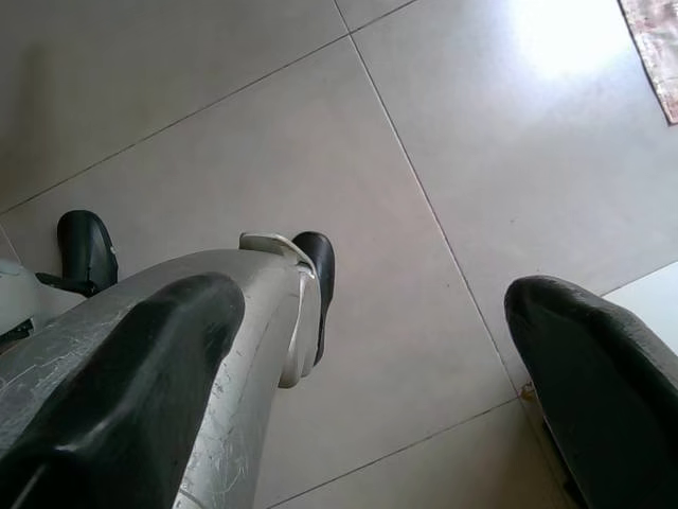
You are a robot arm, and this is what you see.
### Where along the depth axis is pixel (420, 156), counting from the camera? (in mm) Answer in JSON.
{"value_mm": 623}

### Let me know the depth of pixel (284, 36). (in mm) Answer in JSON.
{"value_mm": 611}

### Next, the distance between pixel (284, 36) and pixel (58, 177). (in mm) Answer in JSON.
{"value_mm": 391}

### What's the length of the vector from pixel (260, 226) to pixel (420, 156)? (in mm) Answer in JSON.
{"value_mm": 255}

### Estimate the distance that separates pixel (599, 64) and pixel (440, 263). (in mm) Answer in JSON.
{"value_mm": 362}

